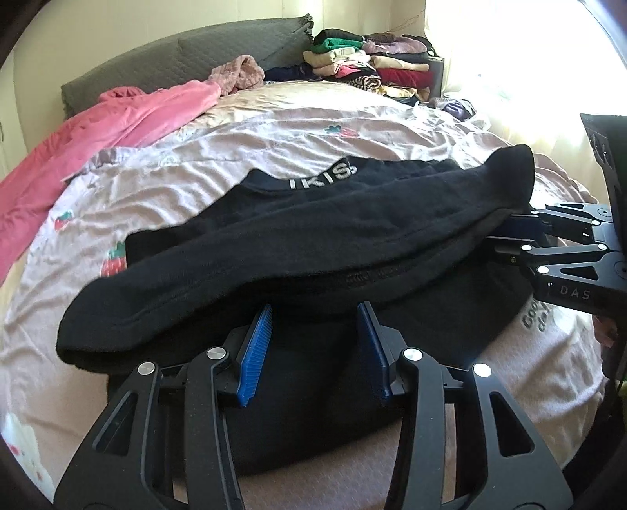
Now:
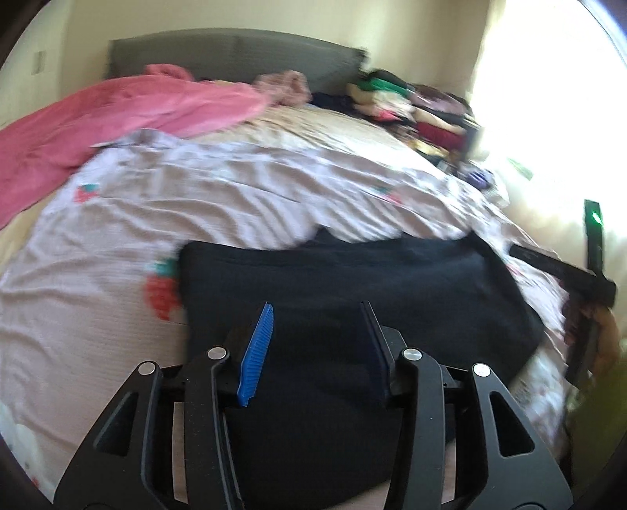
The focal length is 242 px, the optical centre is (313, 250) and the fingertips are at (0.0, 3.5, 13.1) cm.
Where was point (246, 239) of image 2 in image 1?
[186, 204]
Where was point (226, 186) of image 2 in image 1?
[172, 169]
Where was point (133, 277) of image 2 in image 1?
[94, 267]
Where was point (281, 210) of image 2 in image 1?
[222, 171]
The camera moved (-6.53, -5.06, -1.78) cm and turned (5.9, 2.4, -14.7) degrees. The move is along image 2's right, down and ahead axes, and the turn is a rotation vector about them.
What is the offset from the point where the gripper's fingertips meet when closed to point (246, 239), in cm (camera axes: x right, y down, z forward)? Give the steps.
Match in image 1: (186, 204)
Lens distortion: too large to triangulate
Depth ≈ 25.9 cm
Right of the camera = (x − centre x) × depth / focal length = (246 − 313) × 25.9 / 242 = -7.2 cm
Down from the camera = (y − centre y) × depth / focal length = (239 − 250) × 25.9 / 242 = -1.2 cm
Offset = (right, down, depth) − fingertips = (-7.2, -1.2, 25.9) − (0.0, 3.5, 13.1) = (-7.2, -4.7, 12.8) cm
Would closing now pinch that exact spot? no
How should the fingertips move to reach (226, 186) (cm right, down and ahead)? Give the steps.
Match in image 1: (172, 169)
Lens distortion: too large to triangulate
Depth ≈ 32.6 cm
Right of the camera ≈ -12.5 cm
Down from the camera ≈ -9.2 cm
Offset = (right, down, depth) − fingertips = (-12.5, -9.2, 32.6) − (0.0, 3.5, 13.1) = (-12.5, -12.7, 19.5) cm
Would closing now pinch that exact spot? no
